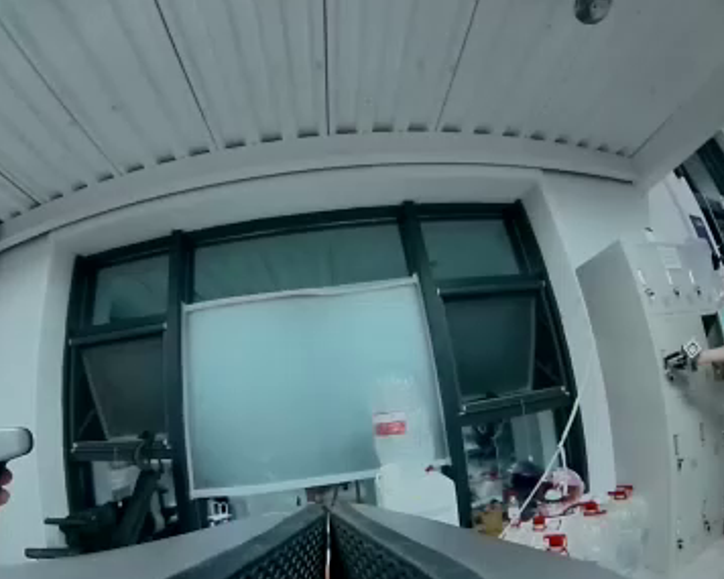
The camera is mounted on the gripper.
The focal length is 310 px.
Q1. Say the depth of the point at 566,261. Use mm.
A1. approx. 1962 mm

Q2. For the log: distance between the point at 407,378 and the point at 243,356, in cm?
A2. approx. 109.3 cm

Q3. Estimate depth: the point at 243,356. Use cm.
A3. approx. 182.1 cm

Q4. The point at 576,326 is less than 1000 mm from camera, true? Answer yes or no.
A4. no

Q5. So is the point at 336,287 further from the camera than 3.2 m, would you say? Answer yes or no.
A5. no

